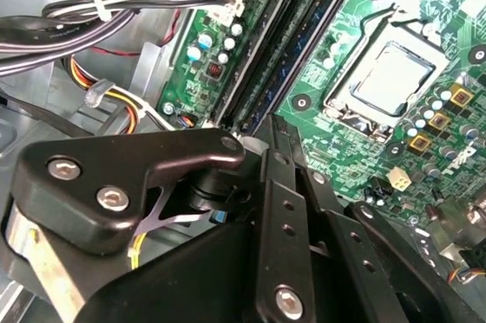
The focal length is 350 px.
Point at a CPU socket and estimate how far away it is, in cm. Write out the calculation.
Location: (396, 61)
Opposite edges: (361, 131), (416, 21)
Apparent span = √((416 - 361)² + (131 - 21)²) = 123 px
True span ≈ 7.2 cm
Distance from the camera = focal length · true span / apparent span = 350 · 7.2 / 123 = 20.5 cm
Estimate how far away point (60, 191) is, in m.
0.07
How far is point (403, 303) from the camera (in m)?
0.10
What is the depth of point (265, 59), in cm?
19.8
